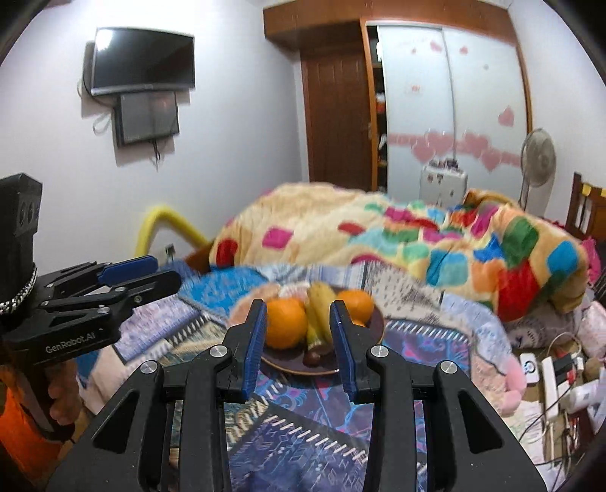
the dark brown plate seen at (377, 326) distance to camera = 302 millimetres
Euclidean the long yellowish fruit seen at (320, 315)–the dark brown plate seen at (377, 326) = 92 millimetres
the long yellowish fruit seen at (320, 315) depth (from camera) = 273 millimetres
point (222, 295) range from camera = 432 millimetres
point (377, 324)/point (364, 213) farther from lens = point (364, 213)
